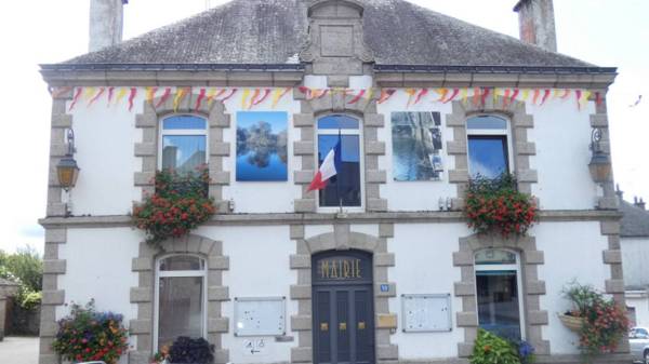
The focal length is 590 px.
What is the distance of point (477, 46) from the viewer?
12188 millimetres

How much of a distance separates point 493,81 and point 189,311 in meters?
6.89

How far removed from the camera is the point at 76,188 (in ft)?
33.3

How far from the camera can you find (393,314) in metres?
10.2

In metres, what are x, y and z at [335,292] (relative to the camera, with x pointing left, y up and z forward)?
(-0.20, -1.93, 10.38)

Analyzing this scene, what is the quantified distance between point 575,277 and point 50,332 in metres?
9.03

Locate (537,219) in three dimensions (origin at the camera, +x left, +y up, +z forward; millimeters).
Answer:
(-3788, -675, 10586)

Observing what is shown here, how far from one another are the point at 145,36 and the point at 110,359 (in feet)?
20.7

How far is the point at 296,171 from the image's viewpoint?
10.5 metres

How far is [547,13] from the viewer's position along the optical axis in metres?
12.9

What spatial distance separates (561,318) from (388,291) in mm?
3071

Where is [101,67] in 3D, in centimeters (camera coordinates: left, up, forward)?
(393, 201, 1044)

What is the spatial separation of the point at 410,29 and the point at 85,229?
7631mm

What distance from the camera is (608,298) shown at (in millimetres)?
10609

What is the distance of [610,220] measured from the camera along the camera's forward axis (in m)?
10.8

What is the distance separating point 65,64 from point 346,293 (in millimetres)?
6366

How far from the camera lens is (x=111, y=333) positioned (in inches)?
371

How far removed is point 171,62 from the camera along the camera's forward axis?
427 inches
